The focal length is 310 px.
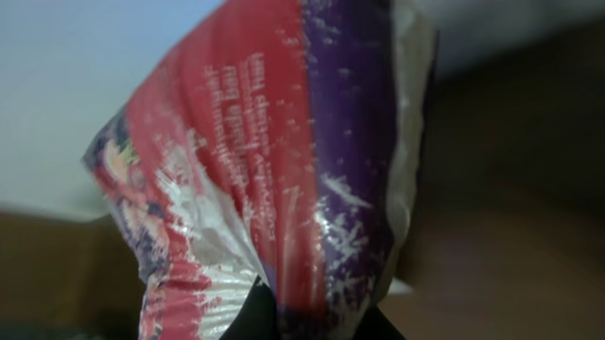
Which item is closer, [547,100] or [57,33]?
[547,100]

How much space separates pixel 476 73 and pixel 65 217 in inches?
33.96

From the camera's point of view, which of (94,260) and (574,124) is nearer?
(574,124)

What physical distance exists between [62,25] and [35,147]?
0.829ft

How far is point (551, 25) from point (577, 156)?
93 mm

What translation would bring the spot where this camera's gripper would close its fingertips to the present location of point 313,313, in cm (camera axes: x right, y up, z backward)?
(0.3, 0.5, 3.1)

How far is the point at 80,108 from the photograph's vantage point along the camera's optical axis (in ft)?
0.99

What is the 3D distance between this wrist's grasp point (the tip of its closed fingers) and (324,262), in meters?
0.03

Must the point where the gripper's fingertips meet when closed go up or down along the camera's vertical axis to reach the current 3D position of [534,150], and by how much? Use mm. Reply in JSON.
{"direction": "up", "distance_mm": 46}

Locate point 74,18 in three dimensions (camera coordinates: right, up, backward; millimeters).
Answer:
(-151, 101, -204)

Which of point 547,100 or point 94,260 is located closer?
point 547,100

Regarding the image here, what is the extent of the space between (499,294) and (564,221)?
0.05 m

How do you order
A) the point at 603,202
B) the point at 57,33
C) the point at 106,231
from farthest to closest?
the point at 106,231, the point at 57,33, the point at 603,202

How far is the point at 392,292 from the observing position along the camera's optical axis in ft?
0.72

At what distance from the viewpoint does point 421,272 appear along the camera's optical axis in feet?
0.69

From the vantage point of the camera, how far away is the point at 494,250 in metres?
0.19

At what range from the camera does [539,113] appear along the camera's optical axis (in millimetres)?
191

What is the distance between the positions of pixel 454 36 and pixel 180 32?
0.20 meters

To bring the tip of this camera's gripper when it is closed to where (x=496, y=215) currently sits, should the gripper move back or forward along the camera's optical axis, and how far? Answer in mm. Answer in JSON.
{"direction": "forward", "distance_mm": 96}

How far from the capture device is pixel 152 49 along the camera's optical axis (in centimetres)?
22.9

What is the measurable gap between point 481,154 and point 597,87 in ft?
0.23

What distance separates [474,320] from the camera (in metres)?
0.18

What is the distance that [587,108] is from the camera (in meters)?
0.18

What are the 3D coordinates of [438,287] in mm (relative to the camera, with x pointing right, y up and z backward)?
(91, -79, -201)

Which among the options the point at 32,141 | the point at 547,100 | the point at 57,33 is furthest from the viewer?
the point at 32,141

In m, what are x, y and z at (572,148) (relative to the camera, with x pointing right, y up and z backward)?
(0.158, 0.011, -0.175)

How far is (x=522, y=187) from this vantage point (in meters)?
0.19
